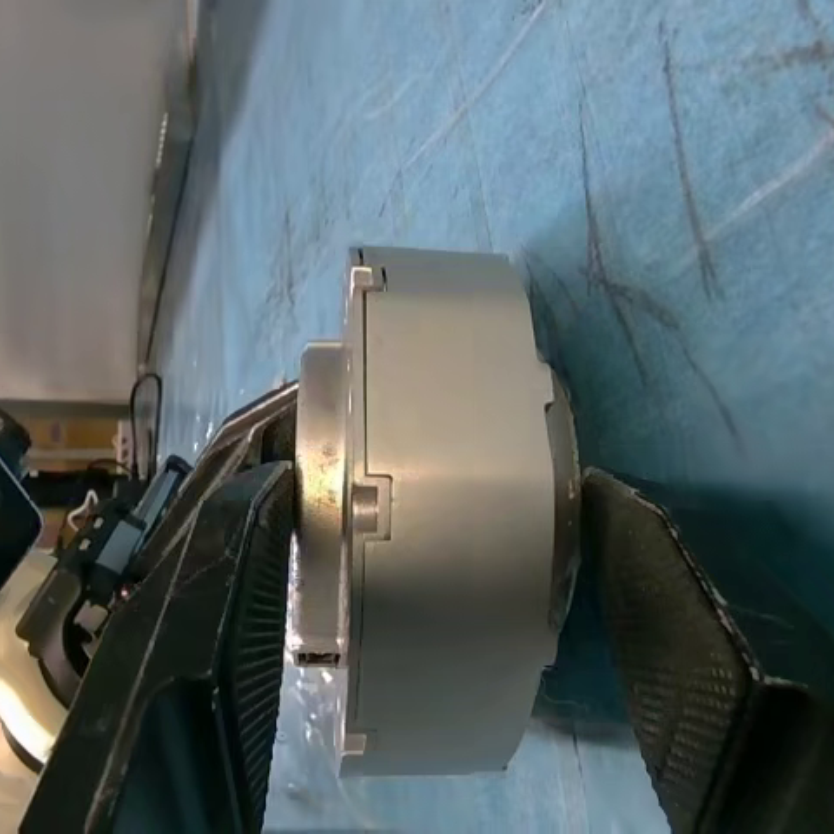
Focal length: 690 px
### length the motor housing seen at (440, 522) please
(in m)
0.085

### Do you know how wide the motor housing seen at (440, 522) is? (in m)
0.039

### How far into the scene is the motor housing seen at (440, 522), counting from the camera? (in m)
0.088

